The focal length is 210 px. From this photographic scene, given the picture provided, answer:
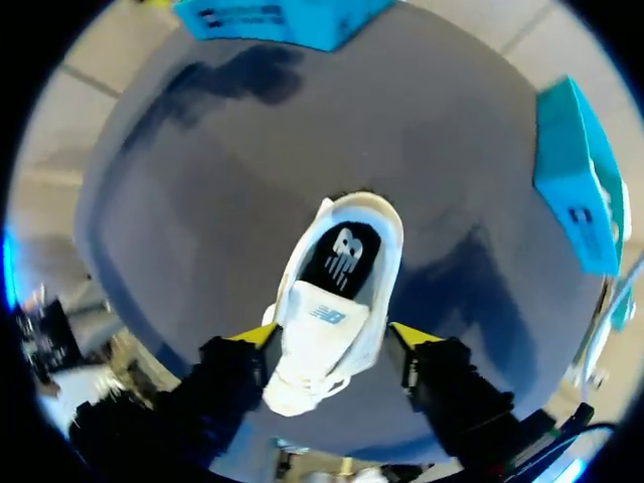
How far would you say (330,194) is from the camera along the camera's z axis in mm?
247

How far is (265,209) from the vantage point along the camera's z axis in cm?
24.8

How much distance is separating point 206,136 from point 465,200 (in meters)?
0.383

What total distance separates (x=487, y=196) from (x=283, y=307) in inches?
11.95

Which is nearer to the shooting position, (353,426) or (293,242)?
(293,242)

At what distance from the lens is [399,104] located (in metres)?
0.238

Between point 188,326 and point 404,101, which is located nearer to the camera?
point 404,101

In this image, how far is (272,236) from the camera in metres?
0.250

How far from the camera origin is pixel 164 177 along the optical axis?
0.797 ft

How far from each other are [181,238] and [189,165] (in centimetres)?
11.0

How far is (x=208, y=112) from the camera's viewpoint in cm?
23.6

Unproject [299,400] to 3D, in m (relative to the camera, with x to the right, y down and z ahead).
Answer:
(-0.040, 0.165, 0.182)

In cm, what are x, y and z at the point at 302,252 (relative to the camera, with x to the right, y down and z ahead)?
(-2.7, 0.4, 16.8)

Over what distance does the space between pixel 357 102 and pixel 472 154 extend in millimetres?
181

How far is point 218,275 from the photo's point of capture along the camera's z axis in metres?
0.253

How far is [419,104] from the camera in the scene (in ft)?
0.779

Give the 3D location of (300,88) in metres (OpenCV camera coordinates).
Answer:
(-0.051, -0.226, 0.235)

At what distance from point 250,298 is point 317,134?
22.8 cm

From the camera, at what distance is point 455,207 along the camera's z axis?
0.248 meters

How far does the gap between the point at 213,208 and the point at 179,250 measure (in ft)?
0.286
